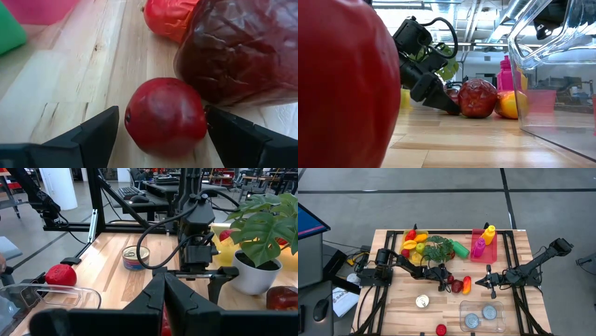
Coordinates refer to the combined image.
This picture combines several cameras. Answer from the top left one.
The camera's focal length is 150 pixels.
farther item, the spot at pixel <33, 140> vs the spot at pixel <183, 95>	spot at pixel <33, 140>
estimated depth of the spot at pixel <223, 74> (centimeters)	8.5
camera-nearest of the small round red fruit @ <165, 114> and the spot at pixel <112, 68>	small round red fruit @ <165, 114>
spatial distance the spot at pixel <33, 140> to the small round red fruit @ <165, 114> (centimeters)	10.5
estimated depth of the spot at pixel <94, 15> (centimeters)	21.3
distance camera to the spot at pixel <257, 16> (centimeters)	7.5
